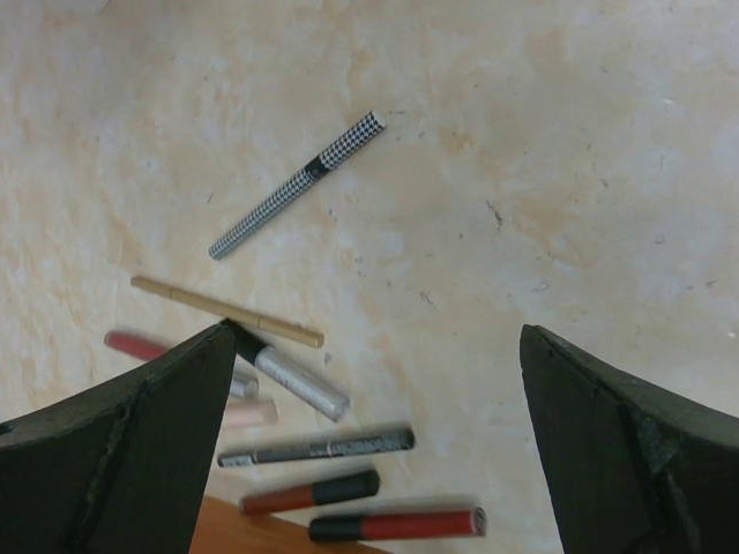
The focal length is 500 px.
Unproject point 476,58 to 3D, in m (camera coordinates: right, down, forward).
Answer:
(0.044, -0.090, 0.203)

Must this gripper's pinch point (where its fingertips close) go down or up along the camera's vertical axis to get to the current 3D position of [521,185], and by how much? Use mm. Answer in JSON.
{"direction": "up", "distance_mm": 57}

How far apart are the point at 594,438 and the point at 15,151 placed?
0.455 metres

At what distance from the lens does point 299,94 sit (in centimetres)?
24.9

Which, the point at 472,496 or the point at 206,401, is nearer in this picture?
the point at 206,401

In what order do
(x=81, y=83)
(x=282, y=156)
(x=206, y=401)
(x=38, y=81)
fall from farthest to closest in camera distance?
(x=38, y=81), (x=81, y=83), (x=282, y=156), (x=206, y=401)

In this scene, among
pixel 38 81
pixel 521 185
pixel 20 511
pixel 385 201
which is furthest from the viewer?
pixel 38 81

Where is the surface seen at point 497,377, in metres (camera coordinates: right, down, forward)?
(0.057, 0.045, 0.221)

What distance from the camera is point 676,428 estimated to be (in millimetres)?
75

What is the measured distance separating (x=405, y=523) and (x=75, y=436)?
209 mm

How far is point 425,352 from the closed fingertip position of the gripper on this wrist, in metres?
0.093

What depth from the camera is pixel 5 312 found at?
44.4 centimetres

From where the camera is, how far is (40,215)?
0.389m

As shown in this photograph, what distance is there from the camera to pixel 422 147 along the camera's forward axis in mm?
221

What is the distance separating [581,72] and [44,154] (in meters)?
0.373

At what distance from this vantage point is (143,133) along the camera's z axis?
312mm

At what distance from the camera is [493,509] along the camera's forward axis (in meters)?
0.232

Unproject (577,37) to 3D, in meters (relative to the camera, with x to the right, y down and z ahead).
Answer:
(0.077, -0.089, 0.183)

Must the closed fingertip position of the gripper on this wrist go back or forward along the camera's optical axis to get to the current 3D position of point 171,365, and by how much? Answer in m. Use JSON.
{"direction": "back", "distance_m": 0.038}

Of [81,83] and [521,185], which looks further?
[81,83]

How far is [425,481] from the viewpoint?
0.249 metres

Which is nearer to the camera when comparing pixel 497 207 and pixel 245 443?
pixel 497 207

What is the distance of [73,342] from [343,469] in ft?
0.841

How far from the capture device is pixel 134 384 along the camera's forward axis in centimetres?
9.9

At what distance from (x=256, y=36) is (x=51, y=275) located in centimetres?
26.8

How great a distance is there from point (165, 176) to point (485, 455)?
0.244 m

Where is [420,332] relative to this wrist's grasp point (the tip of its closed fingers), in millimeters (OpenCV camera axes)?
(23, 7, 87)
